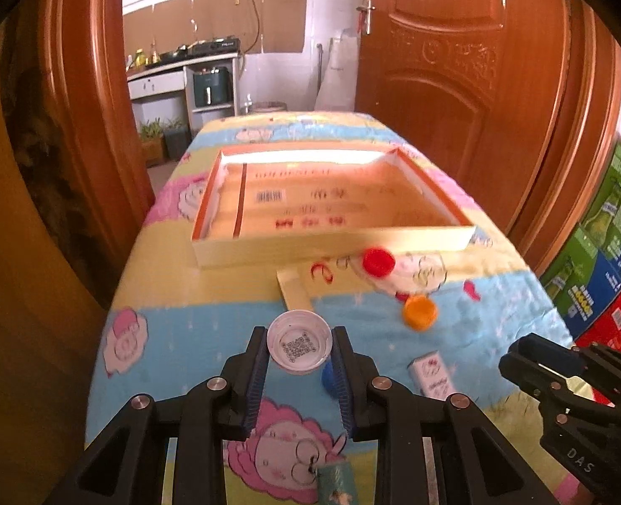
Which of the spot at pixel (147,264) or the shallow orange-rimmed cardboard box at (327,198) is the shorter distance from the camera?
The spot at pixel (147,264), it seems.
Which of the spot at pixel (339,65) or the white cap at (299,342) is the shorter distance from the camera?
The white cap at (299,342), it seems.
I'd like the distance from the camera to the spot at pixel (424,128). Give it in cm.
Looks like 75.5 cm.
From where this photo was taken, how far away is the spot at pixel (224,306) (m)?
Depth: 0.202 m.
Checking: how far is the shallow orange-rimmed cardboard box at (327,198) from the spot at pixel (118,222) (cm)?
Just about 26.0 cm.
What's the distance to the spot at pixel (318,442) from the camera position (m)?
I'd estimate 0.132 m.
